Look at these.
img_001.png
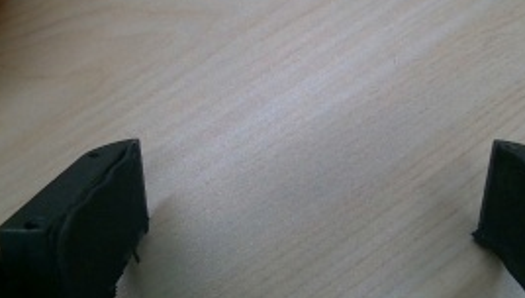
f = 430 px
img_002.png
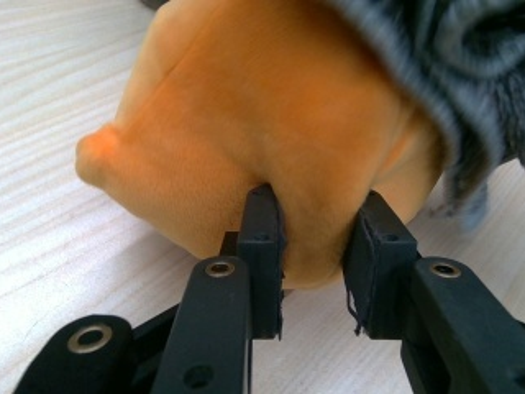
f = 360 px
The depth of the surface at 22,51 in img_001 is 0.134 m.
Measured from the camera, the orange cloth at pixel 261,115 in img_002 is 0.111 m away.
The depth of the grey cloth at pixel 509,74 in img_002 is 0.100 m.
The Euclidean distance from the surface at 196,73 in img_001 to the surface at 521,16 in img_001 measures 0.106 m.
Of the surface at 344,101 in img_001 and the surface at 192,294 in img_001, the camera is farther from the surface at 344,101 in img_001.
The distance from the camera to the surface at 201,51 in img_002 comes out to 0.111 m.
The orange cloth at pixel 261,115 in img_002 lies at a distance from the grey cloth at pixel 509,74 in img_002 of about 0.074 m.
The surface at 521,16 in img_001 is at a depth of 0.134 m.
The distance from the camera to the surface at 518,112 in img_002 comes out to 0.102 m.
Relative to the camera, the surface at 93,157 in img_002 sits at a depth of 0.107 m.
